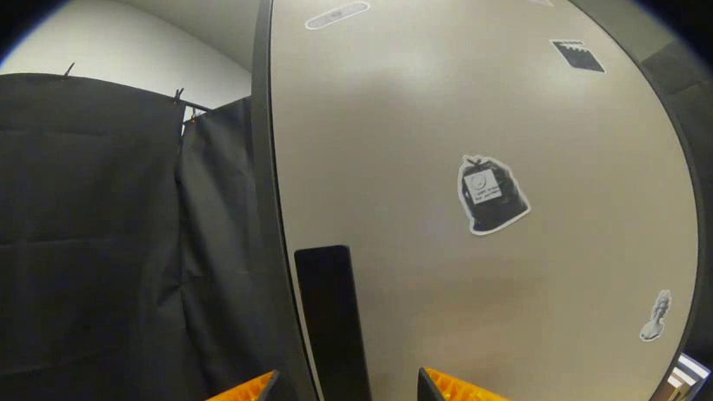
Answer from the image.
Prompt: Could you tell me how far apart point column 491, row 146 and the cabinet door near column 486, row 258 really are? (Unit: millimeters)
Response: About 82 millimetres.

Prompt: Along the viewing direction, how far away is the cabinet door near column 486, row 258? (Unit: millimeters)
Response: About 156 millimetres.

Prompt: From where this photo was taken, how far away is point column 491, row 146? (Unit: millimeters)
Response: About 167 millimetres.

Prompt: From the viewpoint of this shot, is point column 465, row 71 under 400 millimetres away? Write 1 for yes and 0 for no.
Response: 1

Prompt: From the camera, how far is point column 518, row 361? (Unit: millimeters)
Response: About 138 millimetres.

